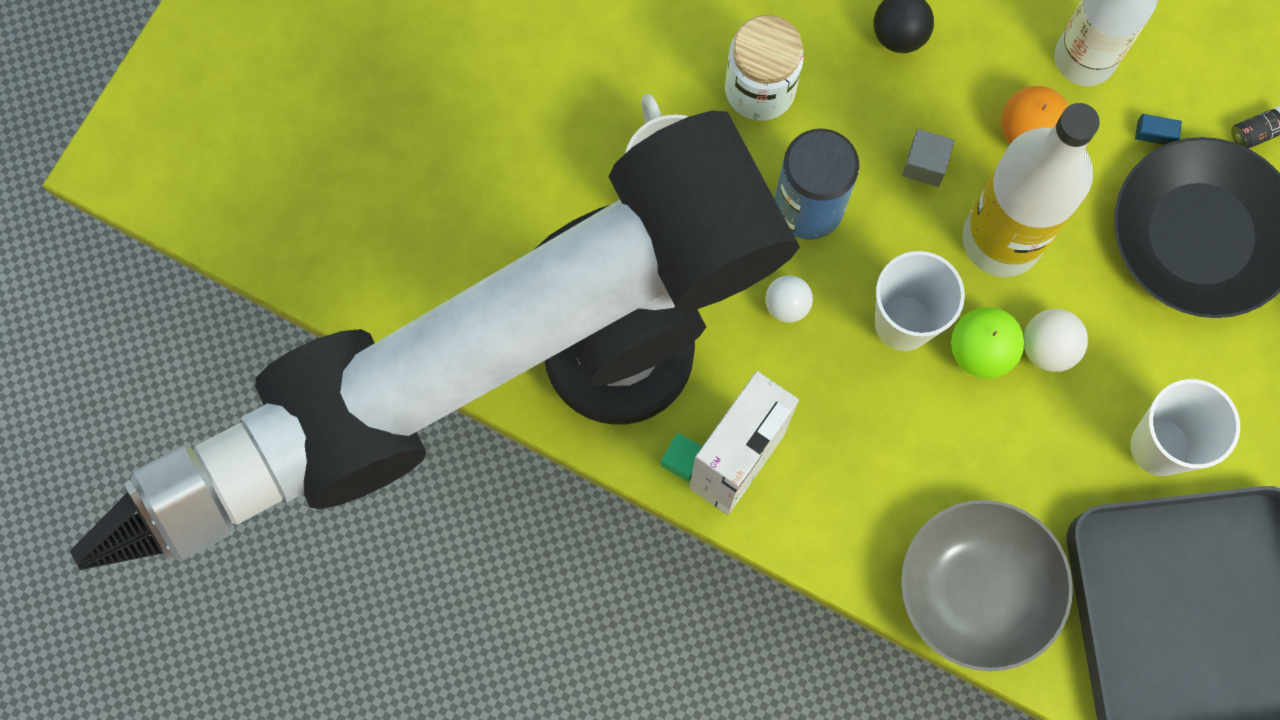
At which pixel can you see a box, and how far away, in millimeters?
(742, 442), 1501 millimeters

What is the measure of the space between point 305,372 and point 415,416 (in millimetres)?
97

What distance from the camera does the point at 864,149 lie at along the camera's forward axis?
172.9 centimetres

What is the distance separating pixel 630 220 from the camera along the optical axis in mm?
1369

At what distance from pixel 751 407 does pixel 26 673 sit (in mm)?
1417

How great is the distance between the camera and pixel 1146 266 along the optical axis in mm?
1690

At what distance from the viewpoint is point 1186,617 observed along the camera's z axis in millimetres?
1625

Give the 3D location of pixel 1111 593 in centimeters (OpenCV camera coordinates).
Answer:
(41.8, 20.7, 162.9)

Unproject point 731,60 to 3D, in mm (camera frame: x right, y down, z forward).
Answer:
(83, -270, 1659)

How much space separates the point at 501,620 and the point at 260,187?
0.975 metres

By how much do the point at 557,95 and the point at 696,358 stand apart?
287mm

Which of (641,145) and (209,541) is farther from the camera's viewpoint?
(209,541)

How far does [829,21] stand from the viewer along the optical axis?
1.759 m

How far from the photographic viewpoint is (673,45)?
1.752 meters

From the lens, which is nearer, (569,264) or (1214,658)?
(569,264)

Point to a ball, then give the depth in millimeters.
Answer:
(903,24), 1701 millimeters

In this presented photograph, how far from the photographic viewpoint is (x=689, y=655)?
2.516 metres

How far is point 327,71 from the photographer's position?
5.723 feet

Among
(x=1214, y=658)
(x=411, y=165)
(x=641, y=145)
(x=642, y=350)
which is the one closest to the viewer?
(x=641, y=145)
